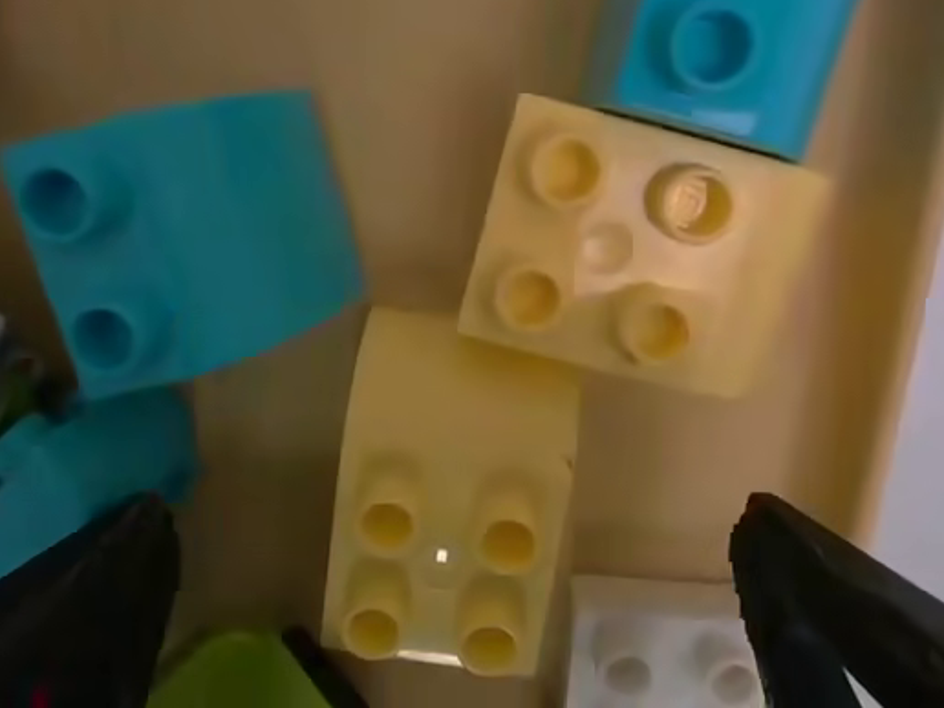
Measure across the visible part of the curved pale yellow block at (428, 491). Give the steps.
True span ≈ 3.3 cm
Opposite edges: (337, 478), (568, 511)
Span in pixels = √((568 - 337)² + (511 - 478)²) = 233 px
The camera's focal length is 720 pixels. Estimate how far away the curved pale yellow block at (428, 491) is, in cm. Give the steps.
Depth = focal length · true span / span in pixels = 720 · 3.3 / 233 = 10.2 cm
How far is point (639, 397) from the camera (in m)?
0.114
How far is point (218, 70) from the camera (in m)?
0.108
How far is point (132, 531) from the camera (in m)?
0.083
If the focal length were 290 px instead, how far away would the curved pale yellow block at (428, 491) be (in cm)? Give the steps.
Depth = focal length · true span / span in pixels = 290 · 3.3 / 233 = 4.1 cm
